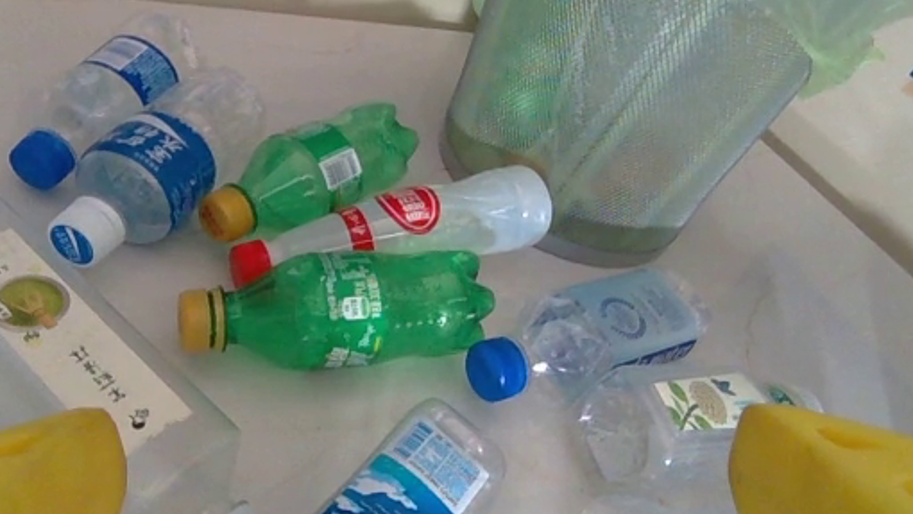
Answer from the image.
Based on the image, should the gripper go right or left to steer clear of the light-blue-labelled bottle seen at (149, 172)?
right
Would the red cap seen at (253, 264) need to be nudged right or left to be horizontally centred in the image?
right
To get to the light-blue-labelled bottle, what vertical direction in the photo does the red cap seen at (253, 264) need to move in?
up
